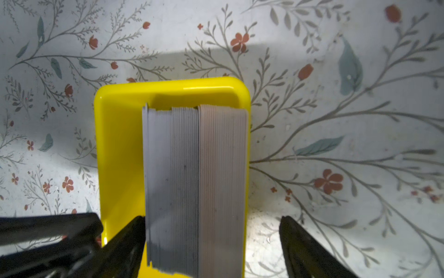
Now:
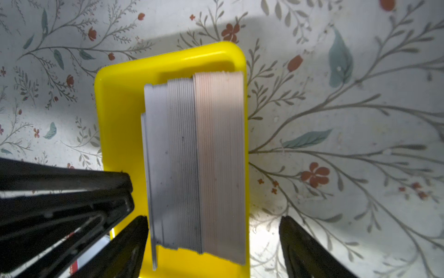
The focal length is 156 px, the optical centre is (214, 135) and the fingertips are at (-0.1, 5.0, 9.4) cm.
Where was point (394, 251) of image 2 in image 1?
[409, 254]
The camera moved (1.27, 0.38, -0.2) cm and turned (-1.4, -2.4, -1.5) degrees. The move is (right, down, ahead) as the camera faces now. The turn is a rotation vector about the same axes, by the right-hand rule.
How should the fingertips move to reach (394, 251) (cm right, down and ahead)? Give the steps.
Match in image 1: (409, 254)
Lens distortion: small
Corrected for the turn = (409, 254) rotated by (1.4, 2.4, 1.5) degrees = (419, 260)
Parallax in x = 419 − 394 = 25 px
Pixels from centre = 419 − 214 = 205 px
Depth = (focal length × move right − pixels from centre × move ahead) ÷ parallax = (156 × 1.27 − 205 × (-0.2)) ÷ 25 = (198.12 − (-41)) ÷ 25 = 239.12 ÷ 25 = 9.6 cm
Right of the camera ≈ 11.1 cm
Down from the camera ≈ 6.6 cm
Offset = (right, down, depth) − fingertips = (11.1, 6.6, 9.6) − (-0.1, 5.0, 9.4) = (11.2, 1.6, 0.2) cm
Between the fingers? no
